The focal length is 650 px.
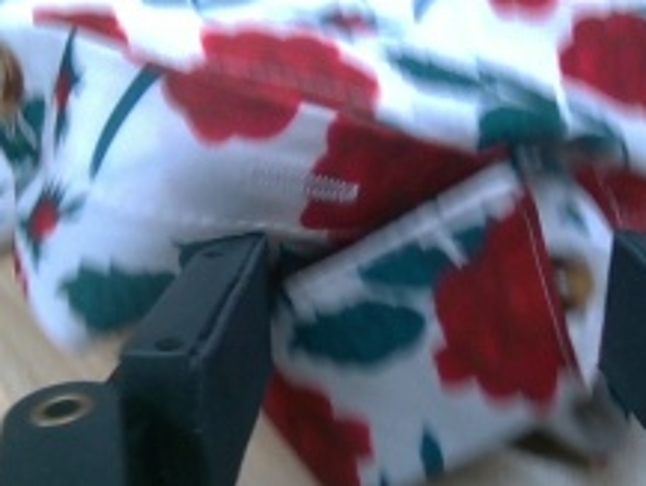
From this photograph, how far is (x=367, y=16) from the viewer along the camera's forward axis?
108mm

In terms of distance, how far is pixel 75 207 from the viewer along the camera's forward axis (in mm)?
103

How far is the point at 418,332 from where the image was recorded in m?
0.10

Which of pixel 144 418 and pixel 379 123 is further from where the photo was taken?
pixel 379 123

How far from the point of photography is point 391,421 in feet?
0.34

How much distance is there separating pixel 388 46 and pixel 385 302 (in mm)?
39

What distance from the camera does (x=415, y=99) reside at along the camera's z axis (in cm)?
9.0

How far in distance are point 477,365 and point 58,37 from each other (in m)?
0.09

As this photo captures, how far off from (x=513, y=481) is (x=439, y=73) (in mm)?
90

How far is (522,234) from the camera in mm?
91

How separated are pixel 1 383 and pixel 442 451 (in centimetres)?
10.8

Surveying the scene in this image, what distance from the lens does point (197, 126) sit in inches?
3.65

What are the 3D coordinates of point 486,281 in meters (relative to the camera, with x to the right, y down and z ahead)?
(0.024, 0.006, 0.093)

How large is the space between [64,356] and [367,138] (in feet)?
0.33

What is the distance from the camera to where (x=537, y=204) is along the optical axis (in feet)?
0.31

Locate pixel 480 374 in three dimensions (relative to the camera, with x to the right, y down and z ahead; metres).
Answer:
(0.024, 0.020, 0.097)

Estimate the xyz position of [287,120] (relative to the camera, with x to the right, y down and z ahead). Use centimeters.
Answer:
(-0.5, -1.8, 9.5)

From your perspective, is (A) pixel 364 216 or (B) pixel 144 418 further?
(A) pixel 364 216

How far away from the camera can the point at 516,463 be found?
0.453ft

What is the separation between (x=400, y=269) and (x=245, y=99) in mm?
33

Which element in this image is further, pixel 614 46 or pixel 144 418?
pixel 614 46
